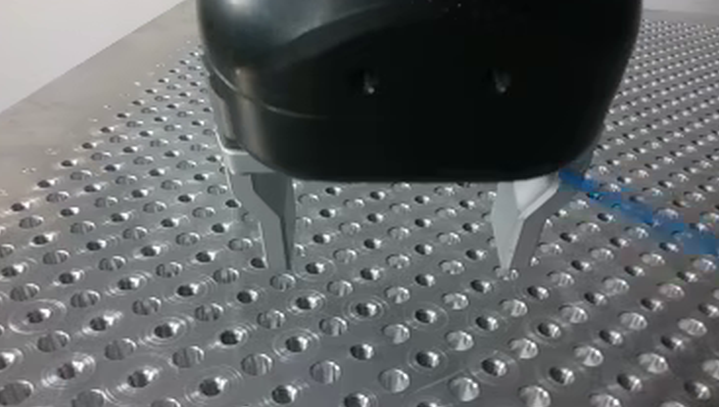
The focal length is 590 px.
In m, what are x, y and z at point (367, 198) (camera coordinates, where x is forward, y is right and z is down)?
(0.263, 0.003, -0.002)

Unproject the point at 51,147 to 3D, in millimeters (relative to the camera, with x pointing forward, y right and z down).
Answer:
(283, -146, -26)

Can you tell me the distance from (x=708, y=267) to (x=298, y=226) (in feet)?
0.537

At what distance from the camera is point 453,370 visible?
17.6cm

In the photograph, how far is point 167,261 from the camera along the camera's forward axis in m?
0.212

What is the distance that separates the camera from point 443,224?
0.249 m

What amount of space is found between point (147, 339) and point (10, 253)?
0.238ft

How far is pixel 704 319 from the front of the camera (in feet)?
0.674

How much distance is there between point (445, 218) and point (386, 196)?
29 millimetres

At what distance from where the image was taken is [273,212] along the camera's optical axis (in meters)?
0.154

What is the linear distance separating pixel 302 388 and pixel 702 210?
0.695 feet

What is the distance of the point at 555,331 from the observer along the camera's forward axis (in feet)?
0.642

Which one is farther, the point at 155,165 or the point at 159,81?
the point at 159,81

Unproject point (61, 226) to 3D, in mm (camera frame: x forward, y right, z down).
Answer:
(226, -113, 9)

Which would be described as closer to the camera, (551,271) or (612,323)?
(612,323)

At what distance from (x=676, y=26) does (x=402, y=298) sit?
0.567 meters

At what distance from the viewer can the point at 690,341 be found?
0.195 m

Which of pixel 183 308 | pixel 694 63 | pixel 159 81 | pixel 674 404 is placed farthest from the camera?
pixel 694 63

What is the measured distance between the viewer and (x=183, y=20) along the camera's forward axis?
0.508m

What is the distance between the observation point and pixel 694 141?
1.152 feet

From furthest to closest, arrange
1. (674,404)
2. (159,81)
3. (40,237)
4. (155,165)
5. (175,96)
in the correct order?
(159,81)
(175,96)
(155,165)
(40,237)
(674,404)

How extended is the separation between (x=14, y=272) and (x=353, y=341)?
118 mm

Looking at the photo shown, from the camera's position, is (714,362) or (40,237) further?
(40,237)
